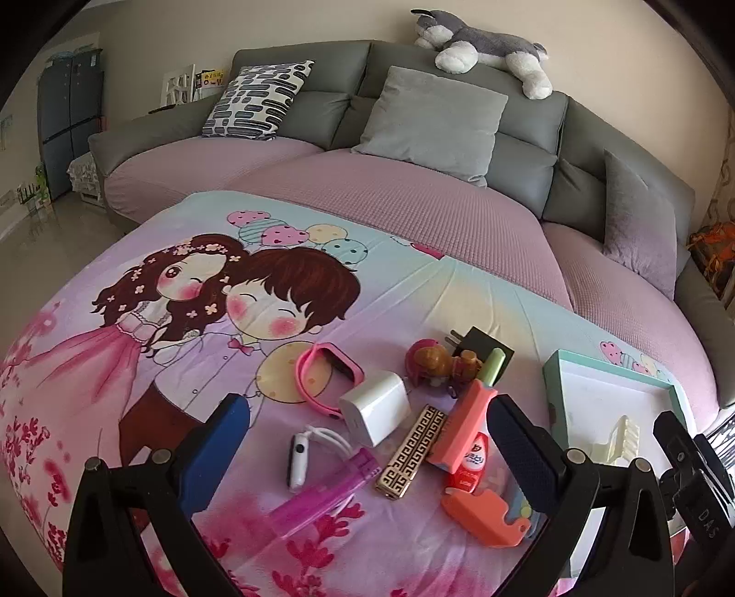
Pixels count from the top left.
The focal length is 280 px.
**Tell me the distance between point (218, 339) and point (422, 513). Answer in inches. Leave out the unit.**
9

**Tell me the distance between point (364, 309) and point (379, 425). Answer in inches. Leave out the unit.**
5

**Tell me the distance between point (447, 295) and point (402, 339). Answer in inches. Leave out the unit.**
4

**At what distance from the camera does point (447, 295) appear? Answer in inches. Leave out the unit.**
13

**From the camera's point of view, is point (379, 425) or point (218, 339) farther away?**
point (218, 339)

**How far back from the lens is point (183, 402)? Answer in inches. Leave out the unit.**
7

